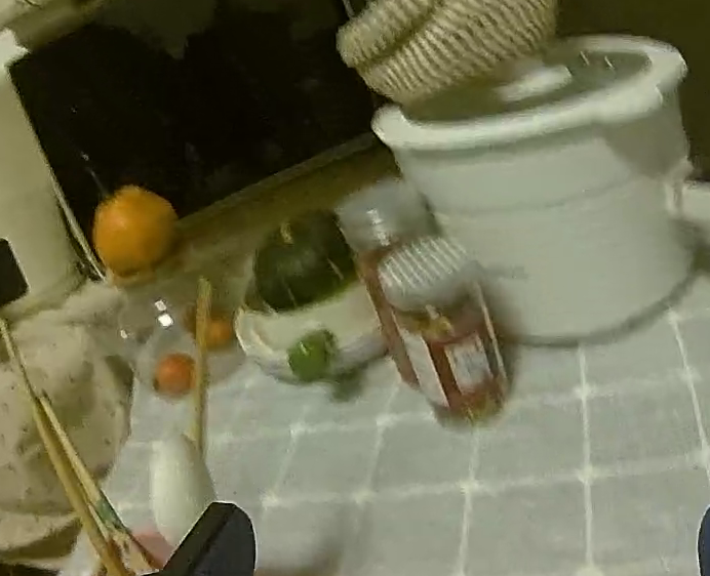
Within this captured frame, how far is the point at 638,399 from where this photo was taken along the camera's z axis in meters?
0.373

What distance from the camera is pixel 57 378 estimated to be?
0.651 m

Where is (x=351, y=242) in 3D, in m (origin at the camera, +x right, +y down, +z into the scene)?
(-0.003, -0.031, 0.428)

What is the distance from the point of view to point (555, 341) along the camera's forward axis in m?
0.451

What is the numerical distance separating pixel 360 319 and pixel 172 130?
0.933 ft

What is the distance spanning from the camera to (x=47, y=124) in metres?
0.562

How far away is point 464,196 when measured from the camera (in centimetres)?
40.1

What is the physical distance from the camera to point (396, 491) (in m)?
0.391

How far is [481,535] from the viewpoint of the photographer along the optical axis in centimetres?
33.5

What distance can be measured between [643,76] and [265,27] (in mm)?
368

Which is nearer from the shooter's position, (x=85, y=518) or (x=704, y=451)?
(x=85, y=518)

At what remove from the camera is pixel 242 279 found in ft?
2.161

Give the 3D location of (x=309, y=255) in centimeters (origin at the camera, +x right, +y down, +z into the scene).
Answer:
(-3.7, -2.6, 51.5)

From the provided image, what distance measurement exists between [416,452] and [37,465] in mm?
504

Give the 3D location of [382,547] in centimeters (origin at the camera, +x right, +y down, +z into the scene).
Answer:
(1.2, 15.4, 35.5)

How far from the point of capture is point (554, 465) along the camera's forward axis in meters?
0.357

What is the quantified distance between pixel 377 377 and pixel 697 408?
248 mm

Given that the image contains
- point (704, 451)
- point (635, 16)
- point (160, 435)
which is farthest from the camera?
point (635, 16)

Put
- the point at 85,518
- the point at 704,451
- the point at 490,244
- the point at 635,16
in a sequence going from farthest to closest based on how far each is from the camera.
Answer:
the point at 635,16
the point at 490,244
the point at 704,451
the point at 85,518

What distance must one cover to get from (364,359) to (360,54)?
236 millimetres

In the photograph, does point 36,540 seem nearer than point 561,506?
No

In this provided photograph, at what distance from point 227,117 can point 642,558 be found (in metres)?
0.528

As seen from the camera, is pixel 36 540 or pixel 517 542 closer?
pixel 517 542
